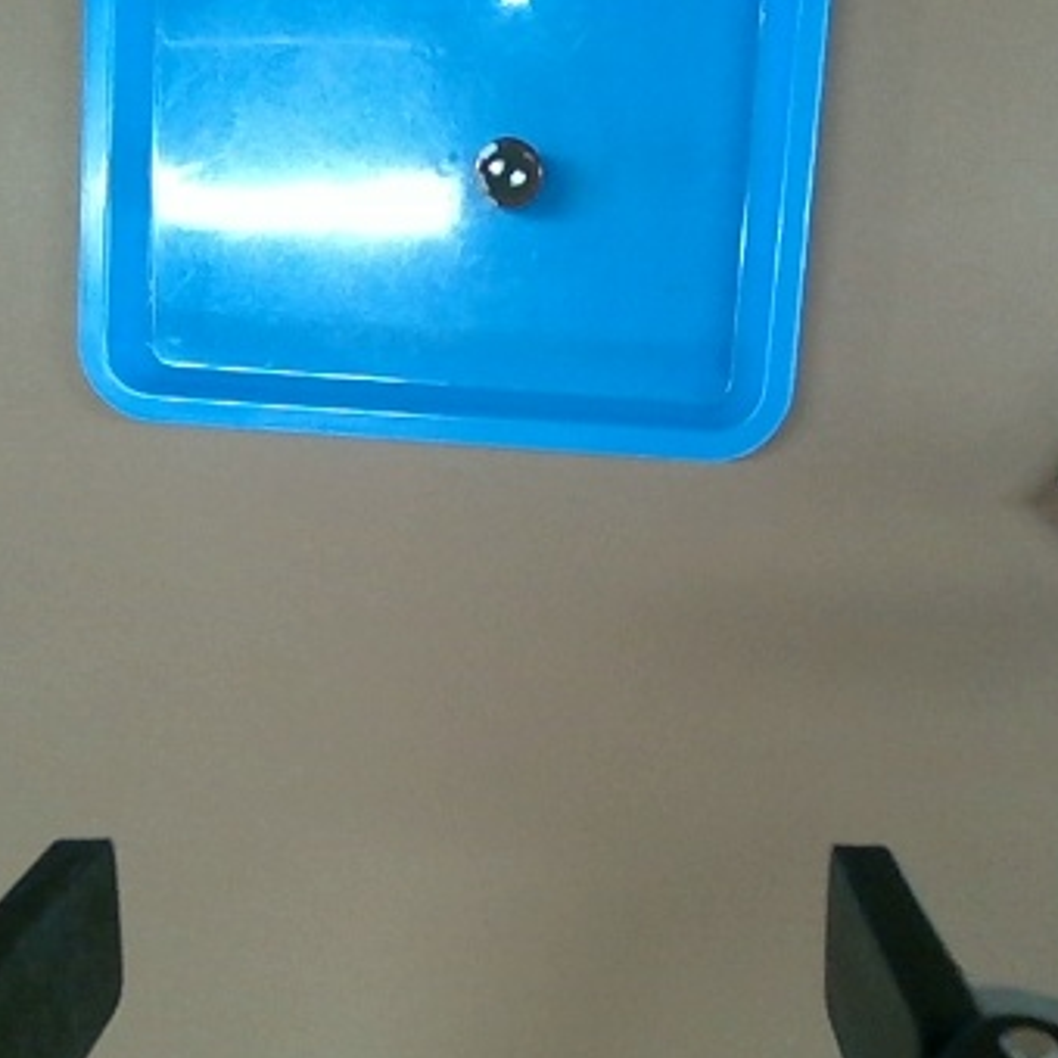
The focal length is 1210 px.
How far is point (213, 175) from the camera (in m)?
0.57
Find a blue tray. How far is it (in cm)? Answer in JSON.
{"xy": [328, 20], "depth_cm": 56.3}
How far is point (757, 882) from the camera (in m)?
0.62
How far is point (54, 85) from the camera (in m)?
0.57
